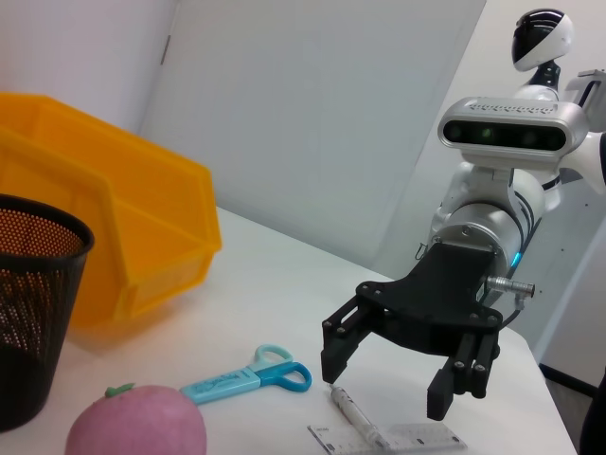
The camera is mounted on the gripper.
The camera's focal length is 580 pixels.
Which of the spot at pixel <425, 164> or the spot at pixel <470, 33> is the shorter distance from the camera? The spot at pixel <470, 33>
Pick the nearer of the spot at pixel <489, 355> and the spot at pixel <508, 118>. The spot at pixel <489, 355>
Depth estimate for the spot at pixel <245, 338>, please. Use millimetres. 500 mm
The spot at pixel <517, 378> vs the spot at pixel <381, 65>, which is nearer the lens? The spot at pixel <517, 378>
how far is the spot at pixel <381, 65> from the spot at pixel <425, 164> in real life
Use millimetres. 1787 mm
